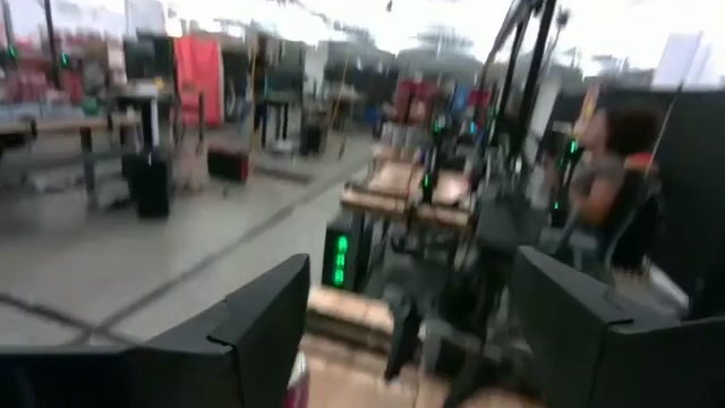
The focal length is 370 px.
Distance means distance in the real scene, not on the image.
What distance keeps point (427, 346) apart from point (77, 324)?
2.030 meters

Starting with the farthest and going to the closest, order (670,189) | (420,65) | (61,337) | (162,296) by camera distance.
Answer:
(420,65)
(670,189)
(162,296)
(61,337)

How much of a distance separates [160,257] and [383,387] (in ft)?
8.364

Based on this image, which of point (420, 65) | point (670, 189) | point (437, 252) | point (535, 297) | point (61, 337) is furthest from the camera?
point (420, 65)

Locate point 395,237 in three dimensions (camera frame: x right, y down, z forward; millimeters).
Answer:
(235, 230, 2781)

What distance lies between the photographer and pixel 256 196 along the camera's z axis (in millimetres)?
4157

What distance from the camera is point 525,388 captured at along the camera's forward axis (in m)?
0.715

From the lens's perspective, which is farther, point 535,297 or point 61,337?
point 61,337

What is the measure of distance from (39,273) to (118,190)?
4.745 feet

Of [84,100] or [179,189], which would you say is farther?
[179,189]

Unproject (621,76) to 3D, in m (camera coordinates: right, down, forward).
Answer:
(3.176, -1.613, 4.491)

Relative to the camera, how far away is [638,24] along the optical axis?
14.125 ft

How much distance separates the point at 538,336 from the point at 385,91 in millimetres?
5744

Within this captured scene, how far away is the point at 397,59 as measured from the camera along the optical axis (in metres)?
5.353

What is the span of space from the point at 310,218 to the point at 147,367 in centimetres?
372.7

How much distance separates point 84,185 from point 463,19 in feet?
16.190

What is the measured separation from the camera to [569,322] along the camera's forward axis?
75mm

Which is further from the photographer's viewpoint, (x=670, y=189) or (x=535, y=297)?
(x=670, y=189)

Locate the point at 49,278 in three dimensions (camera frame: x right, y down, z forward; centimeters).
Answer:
(-197.3, 44.6, 226.9)

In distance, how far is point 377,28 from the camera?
5.264 meters

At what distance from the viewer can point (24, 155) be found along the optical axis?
2.960 m

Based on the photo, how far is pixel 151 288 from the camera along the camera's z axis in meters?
2.315

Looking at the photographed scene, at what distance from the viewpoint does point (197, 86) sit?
217.08 inches
